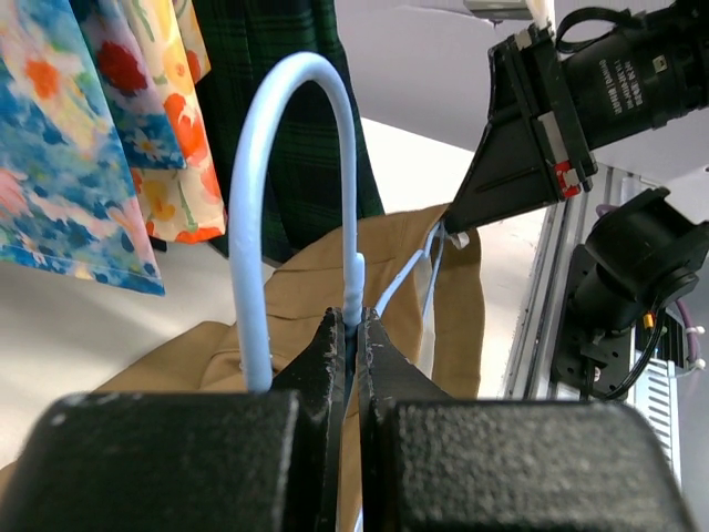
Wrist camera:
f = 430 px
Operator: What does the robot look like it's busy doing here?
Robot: It seems to be handling a piece of clothing on a light blue hanger.
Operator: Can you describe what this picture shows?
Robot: A gripper holds a light blue hanger over a brown garment, with another robot arm at the right and floral and dark green plaid fabrics hanging behind.
Operator: For this image, is the spot at (252, 177) less than 90 millimeters away from the camera?
Robot: yes
Operator: Work out how far the spot at pixel (0, 304) is from the camera's viewpoint. In mm, please. Digits only.
Robot: 431
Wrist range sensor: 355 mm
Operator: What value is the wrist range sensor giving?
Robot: 355 mm
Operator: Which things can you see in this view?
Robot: Light blue hanger, brown garment, floral fabrics, dark green plaid fabric, black robot arm, gripper fingers
